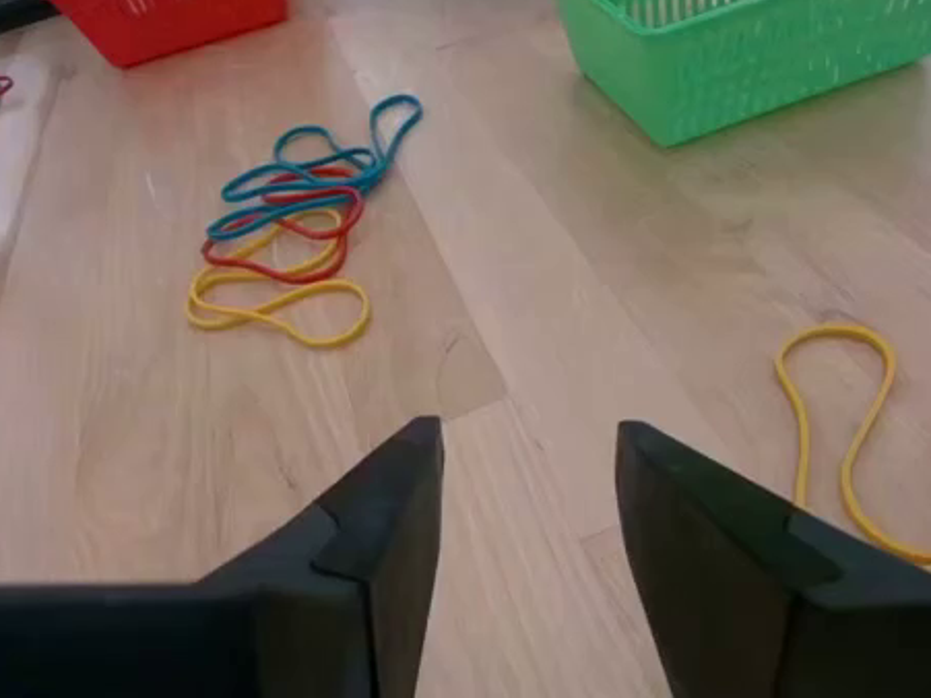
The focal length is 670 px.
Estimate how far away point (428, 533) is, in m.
0.087
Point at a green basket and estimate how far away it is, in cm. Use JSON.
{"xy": [713, 36], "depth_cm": 22.8}
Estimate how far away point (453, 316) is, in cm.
23.2
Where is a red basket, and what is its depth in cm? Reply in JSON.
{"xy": [153, 5], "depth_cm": 42.2}
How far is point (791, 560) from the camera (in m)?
0.063
